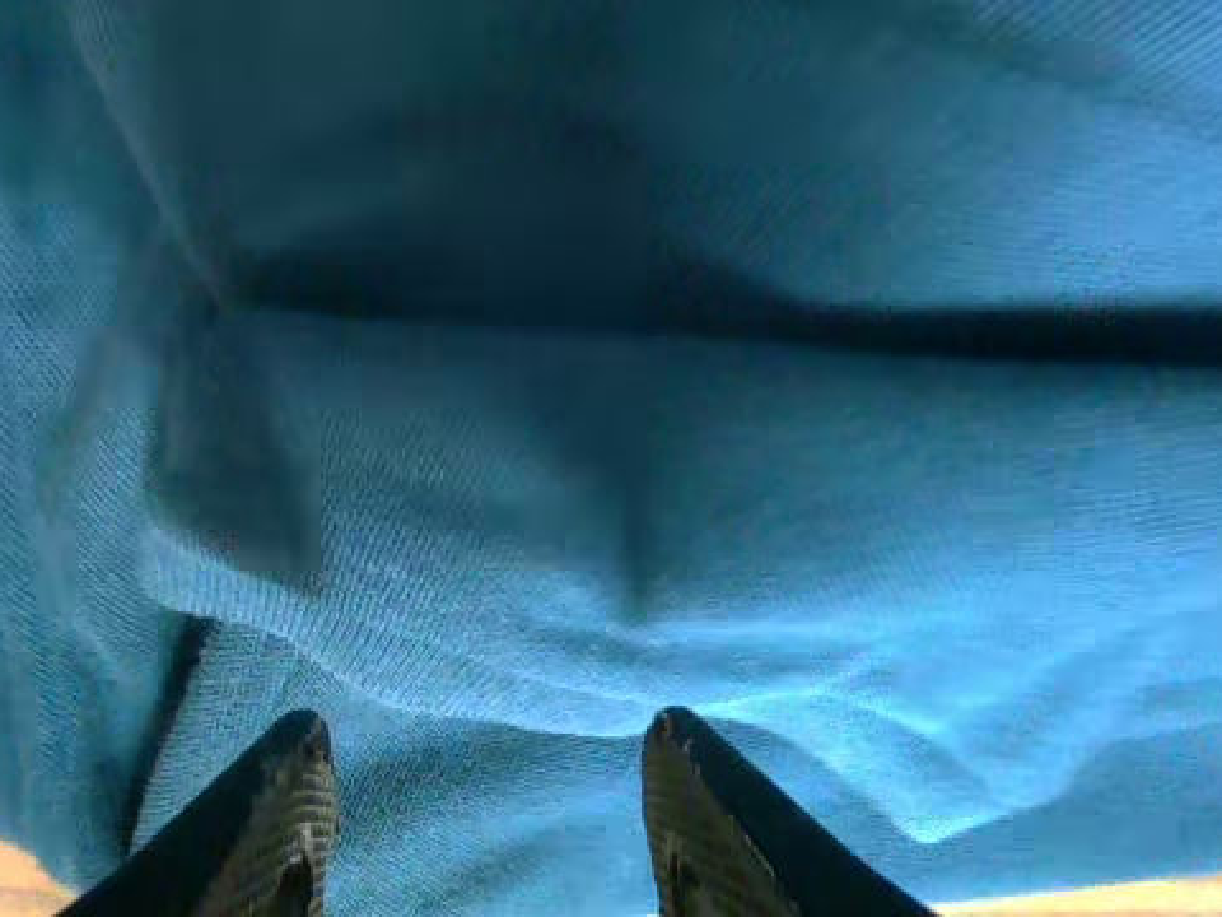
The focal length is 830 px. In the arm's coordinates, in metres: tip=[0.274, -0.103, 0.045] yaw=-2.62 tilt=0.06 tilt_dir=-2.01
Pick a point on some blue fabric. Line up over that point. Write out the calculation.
Blue fabric: pixel (479, 378)
Where the gripper would land: (477, 662)
Gap right in the picture ~ 0.000 m
Gap up in the picture ~ 0.037 m
Picture right, in the arm's axes = (cos(yaw), sin(yaw)) = (cos(-2.62), sin(-2.62)) = (-0.867, -0.498)
Picture up, in the arm's axes = (-sin(yaw), cos(yaw)) = (0.498, -0.867)
Move = gap right * picture right + gap up * picture up = 0.000 * (-0.867, -0.498) + 0.037 * (0.498, -0.867) = (0.018, -0.032) m
New position = tip + move = (0.274, -0.103) + (0.018, -0.032) = (0.292, -0.135) m
Length of the move = sqrt(0.018**2 + (-0.032)**2) = 0.037 m
Lined up to begin with (within 0.02 m)? 0.037 >= 0.02, so no
